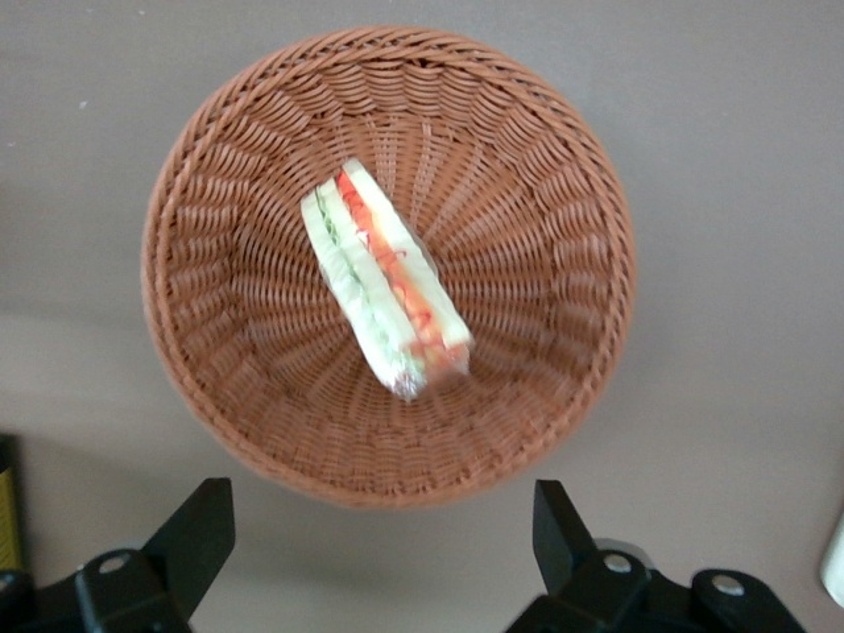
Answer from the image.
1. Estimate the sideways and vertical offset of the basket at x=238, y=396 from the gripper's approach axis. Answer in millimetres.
The in-plane displacement from the gripper axis to the basket at x=238, y=396 amounts to 112mm left and 26mm down.
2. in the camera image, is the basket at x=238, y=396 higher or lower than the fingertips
The basket at x=238, y=396 is higher in the camera image.
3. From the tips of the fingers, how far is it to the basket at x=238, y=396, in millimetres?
The Euclidean distance from the gripper fingertips to the basket at x=238, y=396 is 211mm.
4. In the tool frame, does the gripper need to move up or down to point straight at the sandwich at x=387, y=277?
For pointing at the sandwich at x=387, y=277, the required vertical shift in the gripper's own frame is up.
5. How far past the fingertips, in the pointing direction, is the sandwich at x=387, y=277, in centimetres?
The fingertips would come level with the sandwich at x=387, y=277 after a forward move of 11.0cm.
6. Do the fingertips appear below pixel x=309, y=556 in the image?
No.
